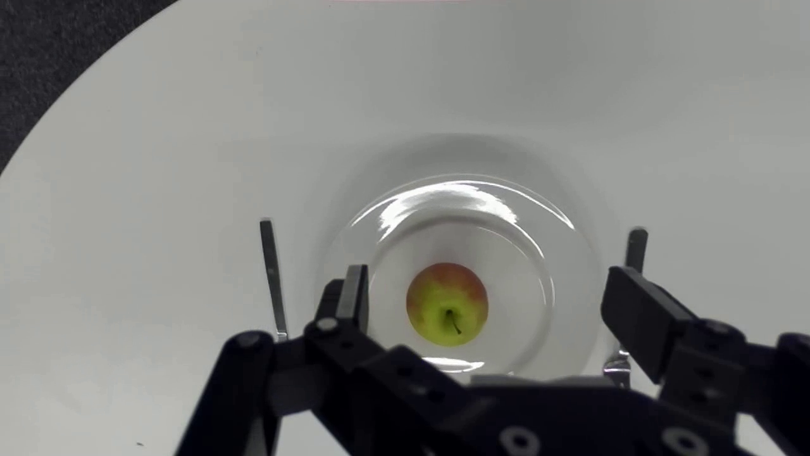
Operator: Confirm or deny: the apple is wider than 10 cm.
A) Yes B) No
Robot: B)
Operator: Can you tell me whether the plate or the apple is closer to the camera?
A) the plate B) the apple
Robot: B)
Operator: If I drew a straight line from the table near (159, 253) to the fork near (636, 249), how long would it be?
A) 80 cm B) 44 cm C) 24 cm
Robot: B)
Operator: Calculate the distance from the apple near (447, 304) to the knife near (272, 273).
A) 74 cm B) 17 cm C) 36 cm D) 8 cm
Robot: B)
